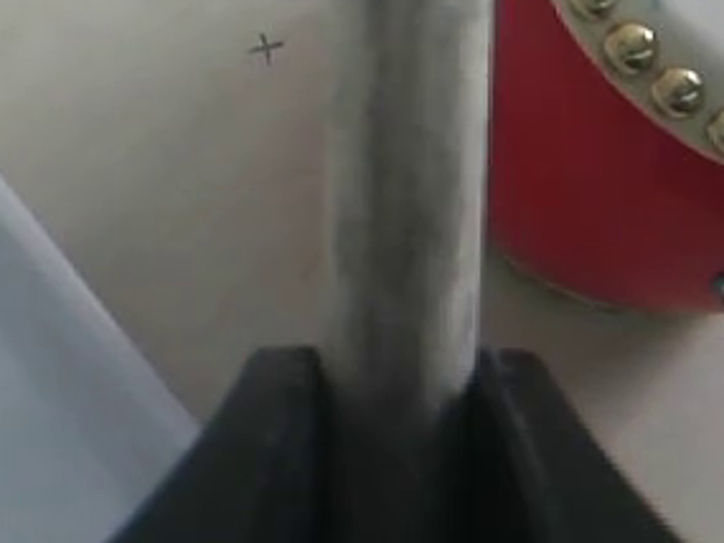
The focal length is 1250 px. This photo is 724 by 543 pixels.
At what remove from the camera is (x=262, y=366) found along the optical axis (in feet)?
0.367

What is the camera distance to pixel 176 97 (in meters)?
0.314

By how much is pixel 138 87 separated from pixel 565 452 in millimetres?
234

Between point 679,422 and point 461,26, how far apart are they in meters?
0.238

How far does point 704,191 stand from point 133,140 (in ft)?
0.458

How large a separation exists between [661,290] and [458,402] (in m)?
0.179

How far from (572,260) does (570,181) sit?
2.9 cm

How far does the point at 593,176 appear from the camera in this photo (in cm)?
25.6

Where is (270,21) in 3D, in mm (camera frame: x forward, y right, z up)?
(328, -24, 66)

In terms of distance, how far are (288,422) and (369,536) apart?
0.056ft

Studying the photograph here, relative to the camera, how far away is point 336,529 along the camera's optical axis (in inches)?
4.48

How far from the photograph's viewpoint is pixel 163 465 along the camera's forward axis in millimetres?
282

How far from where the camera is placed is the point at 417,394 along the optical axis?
10.9cm

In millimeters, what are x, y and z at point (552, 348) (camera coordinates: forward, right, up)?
(317, 48, -19)

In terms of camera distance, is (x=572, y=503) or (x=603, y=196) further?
(x=603, y=196)

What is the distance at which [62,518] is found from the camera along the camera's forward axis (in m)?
0.274

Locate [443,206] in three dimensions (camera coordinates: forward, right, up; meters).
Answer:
(0.105, 0.007, 0.005)

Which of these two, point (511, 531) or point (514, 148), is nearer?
point (511, 531)

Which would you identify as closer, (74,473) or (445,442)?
(445,442)

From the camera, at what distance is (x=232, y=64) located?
321 millimetres

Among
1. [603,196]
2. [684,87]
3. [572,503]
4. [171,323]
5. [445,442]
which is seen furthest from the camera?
[171,323]

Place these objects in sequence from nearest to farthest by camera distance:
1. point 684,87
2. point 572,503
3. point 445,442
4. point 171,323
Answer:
point 572,503 → point 445,442 → point 684,87 → point 171,323

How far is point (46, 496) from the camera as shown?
27.5 centimetres
